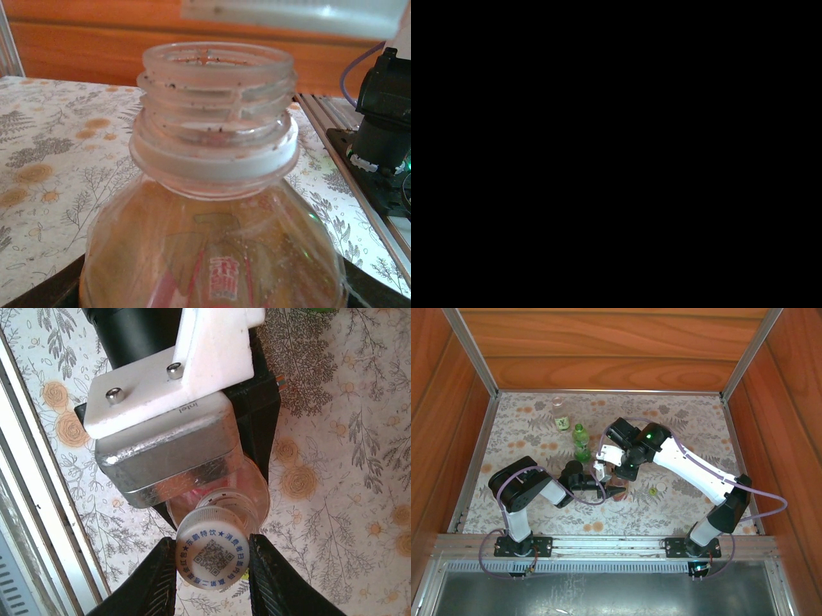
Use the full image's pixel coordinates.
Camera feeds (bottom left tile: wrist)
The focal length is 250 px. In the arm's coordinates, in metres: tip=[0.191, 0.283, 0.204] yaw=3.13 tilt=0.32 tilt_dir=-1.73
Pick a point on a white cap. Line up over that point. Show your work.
White cap: pixel (212, 555)
Spot straight below the gripper: (211, 547)
Gap right in the picture ≈ 0.000 m
Gap up in the picture ≈ -0.002 m
Picture right, in the arm's axes = (cos(yaw), sin(yaw)) = (cos(3.13), sin(3.13)) = (-1.000, 0.012)
Picture up, in the arm's axes = (-sin(yaw), cos(yaw)) = (-0.012, -1.000)
Move = gap right × picture right + gap up × picture up = 0.000 × (-1.000, 0.012) + (-0.002) × (-0.012, -1.000) = (0.000, 0.002) m
Target = tip + move = (0.191, 0.283) + (0.000, 0.002) = (0.191, 0.285) m
Length of the move = √(0.000² + 0.002²) = 0.002 m
Lined up to begin with (within 0.02 m)? 0.002 < 0.02, so yes
